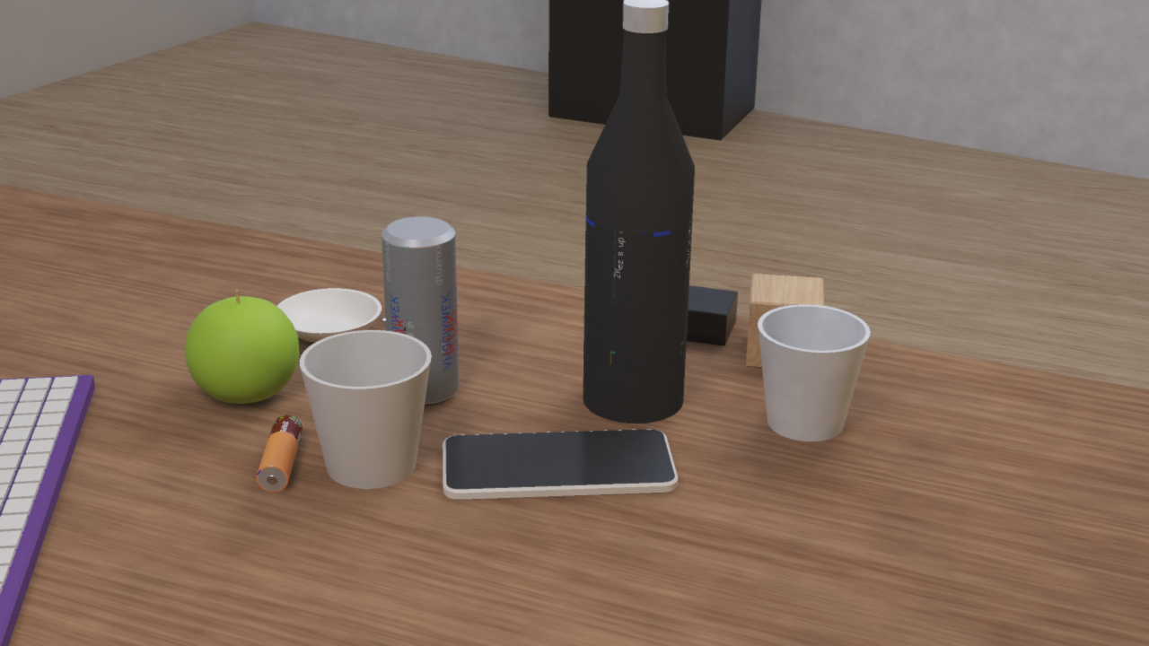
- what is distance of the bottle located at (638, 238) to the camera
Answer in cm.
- 102.8 centimeters
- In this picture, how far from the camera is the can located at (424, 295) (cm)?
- 106.8 centimeters
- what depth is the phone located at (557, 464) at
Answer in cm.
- 102.1 centimeters
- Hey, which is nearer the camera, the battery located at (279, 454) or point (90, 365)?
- The battery located at (279, 454)
